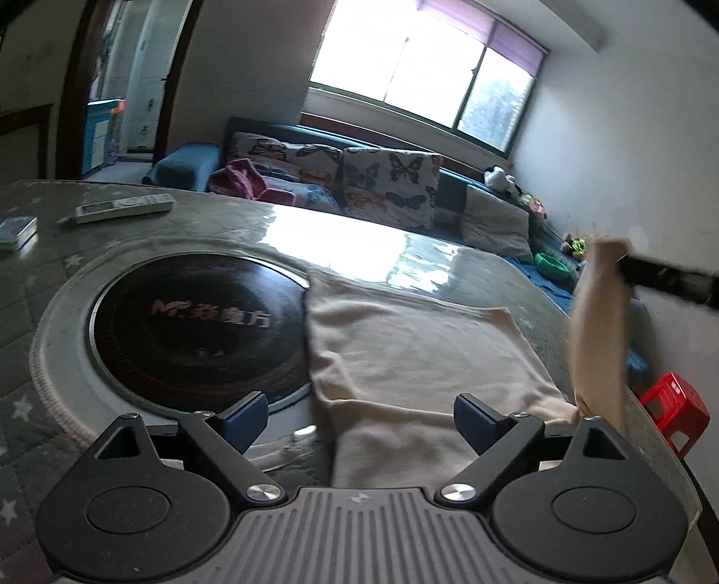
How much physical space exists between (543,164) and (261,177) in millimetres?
2453

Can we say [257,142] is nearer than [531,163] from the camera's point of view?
Yes

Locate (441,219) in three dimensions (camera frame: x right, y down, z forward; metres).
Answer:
(0.526, -0.649, 2.124)

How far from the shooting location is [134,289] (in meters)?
0.269

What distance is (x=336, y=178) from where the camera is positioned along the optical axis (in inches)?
69.34

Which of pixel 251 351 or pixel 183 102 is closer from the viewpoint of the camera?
pixel 251 351

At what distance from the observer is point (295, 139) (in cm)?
166.6

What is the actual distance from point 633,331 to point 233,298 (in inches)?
90.44

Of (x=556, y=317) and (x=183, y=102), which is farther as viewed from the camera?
(x=183, y=102)

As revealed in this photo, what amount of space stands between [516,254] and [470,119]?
1.512m

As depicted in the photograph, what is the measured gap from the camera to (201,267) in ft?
1.104

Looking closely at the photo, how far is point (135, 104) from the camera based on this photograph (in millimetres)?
2616

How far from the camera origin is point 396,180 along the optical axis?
1822 millimetres

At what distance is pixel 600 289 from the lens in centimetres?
16.1

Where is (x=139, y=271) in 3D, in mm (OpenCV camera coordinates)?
(-235, -47, 293)

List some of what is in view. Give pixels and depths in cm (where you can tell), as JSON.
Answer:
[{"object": "sleeve", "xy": [598, 324], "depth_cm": 16.5}, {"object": "glass-topped table", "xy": [252, 225]}, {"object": "red stool", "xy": [674, 404]}, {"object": "black round hob", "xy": [193, 324], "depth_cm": 26.3}, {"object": "cream garment", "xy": [414, 351], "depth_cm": 31.8}, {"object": "remote", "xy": [124, 208], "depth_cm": 36.1}]

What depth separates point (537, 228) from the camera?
2285 millimetres

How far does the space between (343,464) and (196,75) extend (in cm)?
208.9
